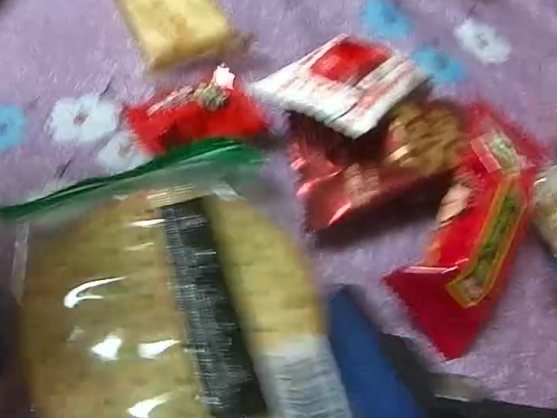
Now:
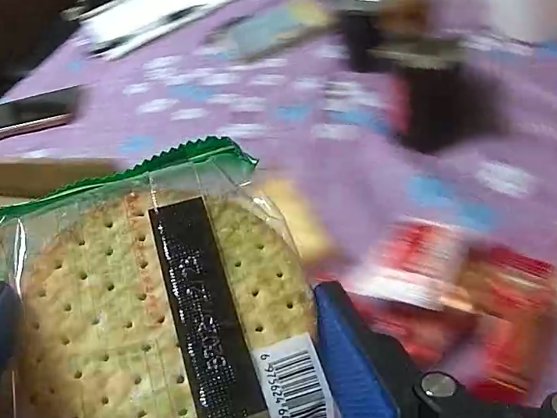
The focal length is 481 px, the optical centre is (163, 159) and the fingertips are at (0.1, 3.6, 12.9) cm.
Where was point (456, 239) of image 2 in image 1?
[408, 70]
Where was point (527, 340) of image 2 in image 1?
[492, 227]
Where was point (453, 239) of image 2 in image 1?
[404, 70]
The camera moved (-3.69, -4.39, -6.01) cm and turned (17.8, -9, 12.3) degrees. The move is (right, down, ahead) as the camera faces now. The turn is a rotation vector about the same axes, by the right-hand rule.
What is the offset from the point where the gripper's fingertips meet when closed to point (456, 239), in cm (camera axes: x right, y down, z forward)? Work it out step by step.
In image 1: (408, 70)
Lens distortion: too large to triangulate
Depth by eye ≈ 19.7 cm
Right of the camera ≈ 14.1 cm
Down from the camera ≈ 3.9 cm
From the fingertips = (right, down, depth) - fingertips = (14.1, 3.9, 19.7) - (0.1, 3.6, 12.9) = (14.0, 0.3, 6.8) cm
Between the fingers? no
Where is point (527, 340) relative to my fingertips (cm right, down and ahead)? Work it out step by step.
In image 1: (492, 227)
Lens distortion: too large to triangulate
Depth by eye ≈ 13.5 cm
Right of the camera ≈ 14.0 cm
Down from the camera ≈ 7.0 cm
From the fingertips = (right, down, depth) - fingertips = (14.0, 7.0, 13.5) - (0.1, 3.6, 12.9) = (13.9, 3.4, 0.6) cm
Between the fingers? no
